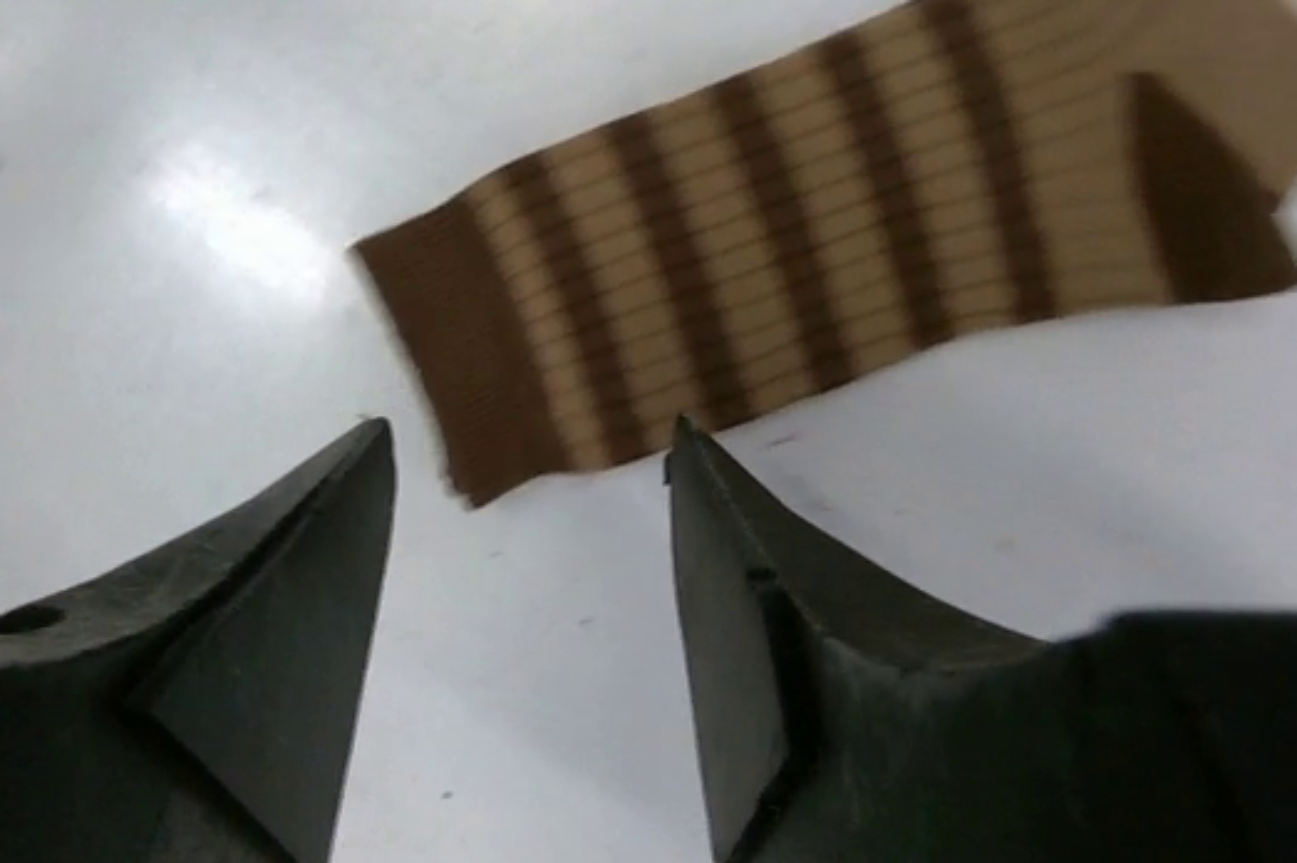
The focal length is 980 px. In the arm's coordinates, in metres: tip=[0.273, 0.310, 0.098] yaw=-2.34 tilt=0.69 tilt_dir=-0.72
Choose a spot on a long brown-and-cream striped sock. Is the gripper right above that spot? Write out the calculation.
Long brown-and-cream striped sock: at (1075, 132)
Going straight down, the gripper lands at: (558, 340)
Gap right in the picture ≈ 0.117 m
Gap up in the picture ≈ 0.049 m
Picture right, in the arm's axes = (cos(yaw), sin(yaw)) = (cos(-2.34), sin(-2.34)) = (-0.696, -0.718)
Picture up, in the arm's axes = (-sin(yaw), cos(yaw)) = (0.718, -0.696)
Move = gap right · picture right + gap up · picture up = 0.117 · (-0.696, -0.718) + 0.049 · (0.718, -0.696) = (-0.046, -0.118) m
Goal = tip + move = (0.273, 0.310) + (-0.046, -0.118) = (0.227, 0.192) m
Length of the move = √((-0.046)² + (-0.118)²) = 0.127 m
Lined up (within 0.02 m)? 0.127 ≥ 0.02, so no
